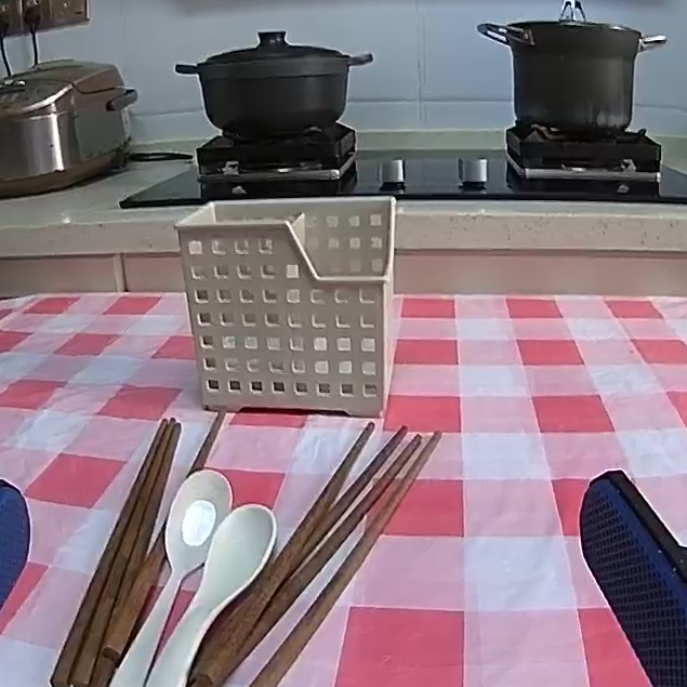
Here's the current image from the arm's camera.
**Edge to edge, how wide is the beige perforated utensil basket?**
0.145 m

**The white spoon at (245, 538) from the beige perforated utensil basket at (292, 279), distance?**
0.185 m

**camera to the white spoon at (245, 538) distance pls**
0.340 m

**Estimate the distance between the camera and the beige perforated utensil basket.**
0.458 m

